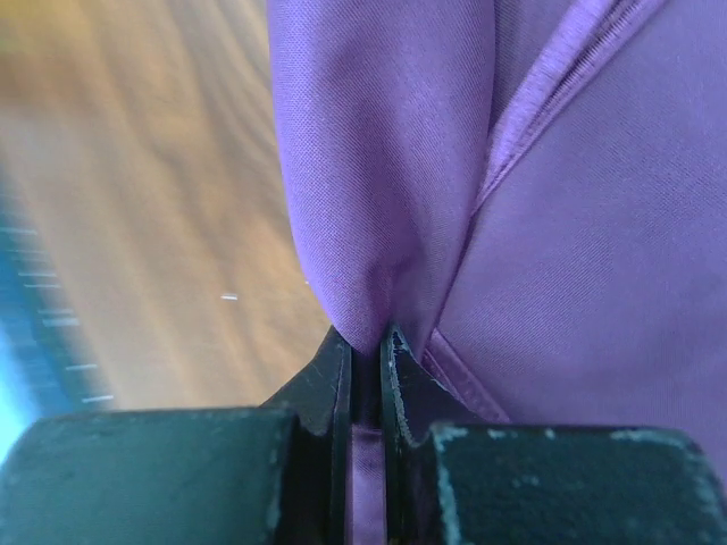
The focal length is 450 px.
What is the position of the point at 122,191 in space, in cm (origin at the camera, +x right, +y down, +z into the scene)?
(-12.2, -4.3, 21.5)

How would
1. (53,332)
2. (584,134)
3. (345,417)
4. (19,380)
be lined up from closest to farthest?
(345,417) < (584,134) < (53,332) < (19,380)

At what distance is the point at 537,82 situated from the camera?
4.35 inches

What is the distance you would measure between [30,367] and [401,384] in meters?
0.348

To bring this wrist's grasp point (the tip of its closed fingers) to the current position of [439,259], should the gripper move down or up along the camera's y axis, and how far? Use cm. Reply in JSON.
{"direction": "up", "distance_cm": 2.4}

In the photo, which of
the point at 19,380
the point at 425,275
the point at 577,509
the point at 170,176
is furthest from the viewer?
the point at 19,380

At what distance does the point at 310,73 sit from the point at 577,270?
0.085m

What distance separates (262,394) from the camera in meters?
0.199

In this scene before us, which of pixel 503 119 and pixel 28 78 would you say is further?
pixel 28 78

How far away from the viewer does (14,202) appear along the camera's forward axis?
27.6cm

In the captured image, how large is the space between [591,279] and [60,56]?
254 mm

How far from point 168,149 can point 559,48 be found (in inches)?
6.18

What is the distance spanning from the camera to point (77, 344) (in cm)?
27.9

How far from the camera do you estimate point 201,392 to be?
22.3 centimetres

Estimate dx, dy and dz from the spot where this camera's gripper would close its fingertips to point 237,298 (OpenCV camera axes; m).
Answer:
(-0.056, -0.010, 0.042)

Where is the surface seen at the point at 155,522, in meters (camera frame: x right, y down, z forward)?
(-0.014, 0.016, 0.029)

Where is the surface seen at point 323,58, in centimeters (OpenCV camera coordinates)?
(-1.2, -5.3, 10.6)

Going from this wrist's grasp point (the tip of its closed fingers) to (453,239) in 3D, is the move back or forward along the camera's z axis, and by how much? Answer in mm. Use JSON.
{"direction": "back", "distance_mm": 23}

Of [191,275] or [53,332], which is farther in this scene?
[53,332]

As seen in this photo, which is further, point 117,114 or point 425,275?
point 117,114

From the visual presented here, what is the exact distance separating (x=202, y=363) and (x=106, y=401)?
11.2 centimetres

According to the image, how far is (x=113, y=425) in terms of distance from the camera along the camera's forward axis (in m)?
0.033

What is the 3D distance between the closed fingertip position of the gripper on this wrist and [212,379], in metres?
0.106

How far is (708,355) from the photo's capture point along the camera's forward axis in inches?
4.28

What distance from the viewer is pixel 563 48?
106mm

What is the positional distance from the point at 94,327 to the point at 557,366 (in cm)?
25.7

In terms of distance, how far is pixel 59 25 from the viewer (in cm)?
20.8
